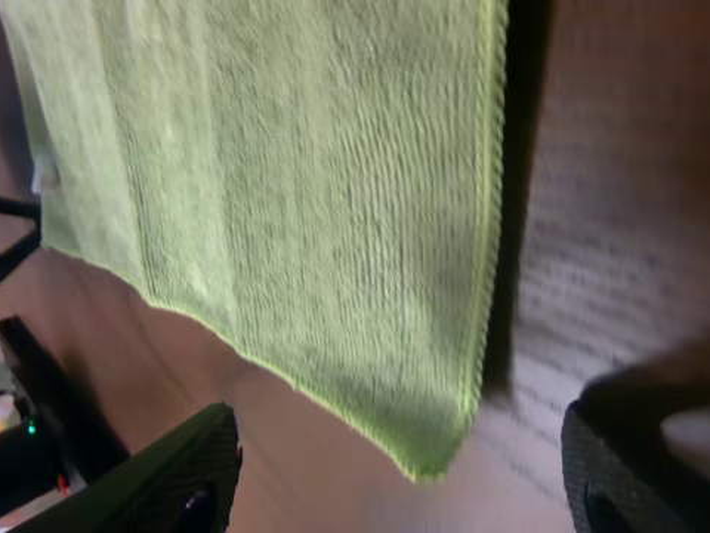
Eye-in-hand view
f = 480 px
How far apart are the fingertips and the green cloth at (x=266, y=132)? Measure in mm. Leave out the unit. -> 88
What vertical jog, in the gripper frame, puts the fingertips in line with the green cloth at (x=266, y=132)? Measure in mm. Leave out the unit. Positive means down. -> -49
